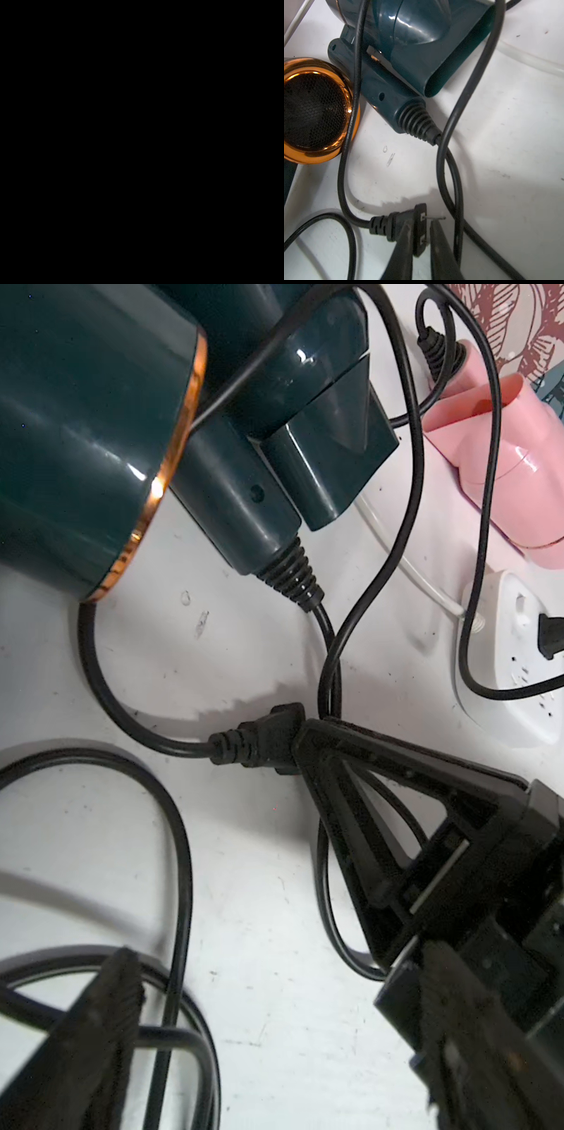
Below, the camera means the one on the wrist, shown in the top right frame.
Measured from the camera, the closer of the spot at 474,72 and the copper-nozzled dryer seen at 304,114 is the spot at 474,72.
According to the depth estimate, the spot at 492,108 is 0.12 metres from the camera.
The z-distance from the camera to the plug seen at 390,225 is 0.10 metres.
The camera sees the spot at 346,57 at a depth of 0.14 metres.
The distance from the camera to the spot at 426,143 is 0.13 metres.
